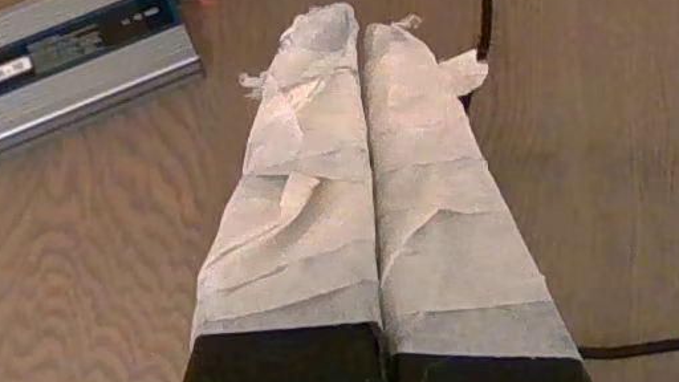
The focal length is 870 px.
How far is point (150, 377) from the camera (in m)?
0.694
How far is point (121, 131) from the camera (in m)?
0.749
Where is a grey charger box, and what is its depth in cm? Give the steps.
Pixel: (57, 60)
Opposite edges: (23, 1), (71, 125)
Size in pixels = sqrt((71 - 23)**2 + (125 - 1)**2) = 133 px
Physical size ~ 11.2 cm
Distance = focal length * physical size / size in pixels = 870 * 11.2 / 133 = 73.3 cm
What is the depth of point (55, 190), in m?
0.734
